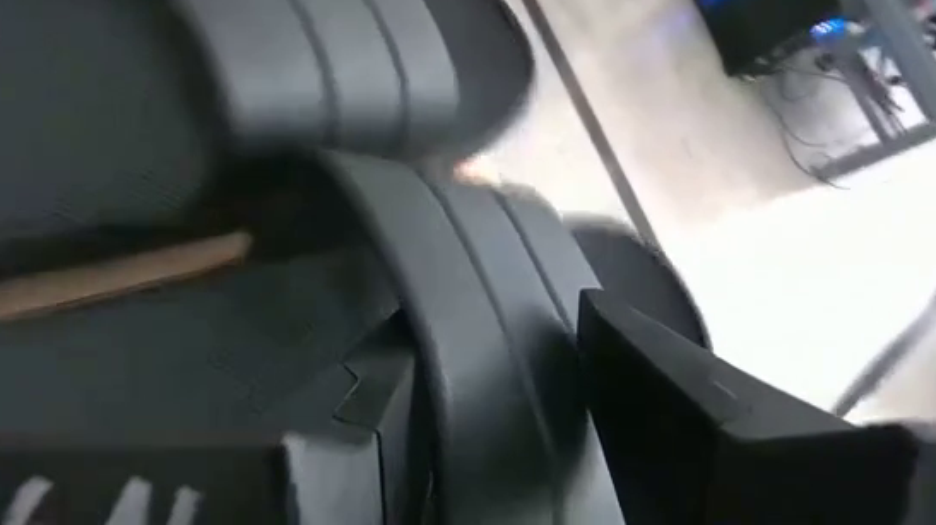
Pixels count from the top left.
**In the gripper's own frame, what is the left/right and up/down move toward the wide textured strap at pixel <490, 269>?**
Left by 0.2in, up by 0.5in

